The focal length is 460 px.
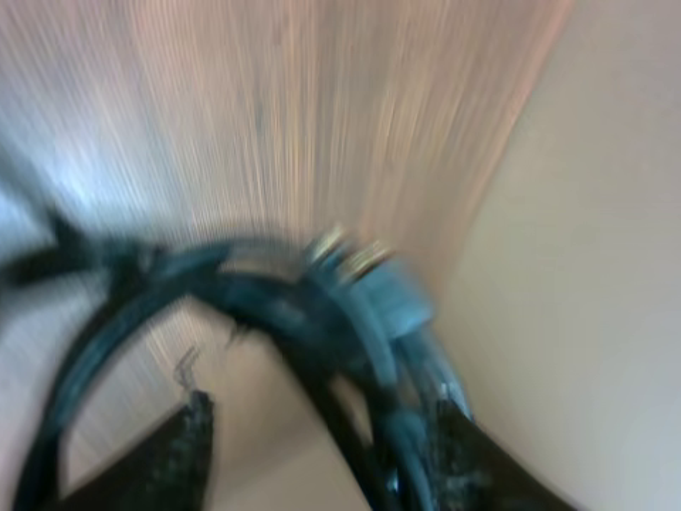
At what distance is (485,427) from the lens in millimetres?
764

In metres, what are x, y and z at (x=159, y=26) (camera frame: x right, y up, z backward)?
(-0.078, 0.099, -0.196)

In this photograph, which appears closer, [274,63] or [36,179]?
[36,179]

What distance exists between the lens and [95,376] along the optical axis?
1.161 ft

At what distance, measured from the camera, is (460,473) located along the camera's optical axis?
0.07m

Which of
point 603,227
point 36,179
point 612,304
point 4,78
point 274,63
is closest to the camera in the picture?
point 4,78

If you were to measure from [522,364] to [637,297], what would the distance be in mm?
215

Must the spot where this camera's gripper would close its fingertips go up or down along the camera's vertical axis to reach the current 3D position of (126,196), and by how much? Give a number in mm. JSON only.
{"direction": "up", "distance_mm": 66}

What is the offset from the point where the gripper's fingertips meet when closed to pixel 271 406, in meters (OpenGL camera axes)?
(-0.095, -0.181, -0.555)

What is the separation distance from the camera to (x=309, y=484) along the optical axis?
907mm

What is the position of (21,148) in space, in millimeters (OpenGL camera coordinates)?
(-141, 47, -199)

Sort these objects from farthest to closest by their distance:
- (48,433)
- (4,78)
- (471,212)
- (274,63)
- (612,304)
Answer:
(471,212) → (612,304) → (48,433) → (274,63) → (4,78)

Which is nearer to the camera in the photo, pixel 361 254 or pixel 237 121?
pixel 237 121

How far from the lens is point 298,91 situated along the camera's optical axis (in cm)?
26.8

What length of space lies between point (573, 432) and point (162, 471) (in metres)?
0.64

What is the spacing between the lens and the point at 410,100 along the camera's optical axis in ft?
1.09

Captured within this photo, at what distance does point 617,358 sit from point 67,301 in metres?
0.50

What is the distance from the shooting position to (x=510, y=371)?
64.1cm

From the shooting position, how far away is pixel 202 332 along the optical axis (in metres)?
0.40

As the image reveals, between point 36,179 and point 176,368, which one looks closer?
point 36,179

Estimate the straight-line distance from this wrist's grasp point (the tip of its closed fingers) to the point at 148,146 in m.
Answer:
0.19

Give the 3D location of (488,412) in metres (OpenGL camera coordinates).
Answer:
(0.237, -0.251, -0.738)

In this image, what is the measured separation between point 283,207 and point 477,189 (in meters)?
0.26

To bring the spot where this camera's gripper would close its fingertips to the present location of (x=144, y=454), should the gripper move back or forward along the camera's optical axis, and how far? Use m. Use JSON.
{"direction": "back", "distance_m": 0.030}

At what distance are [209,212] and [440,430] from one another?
243 mm

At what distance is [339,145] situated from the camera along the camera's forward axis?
325 millimetres

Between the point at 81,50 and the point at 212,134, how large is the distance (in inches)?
3.10
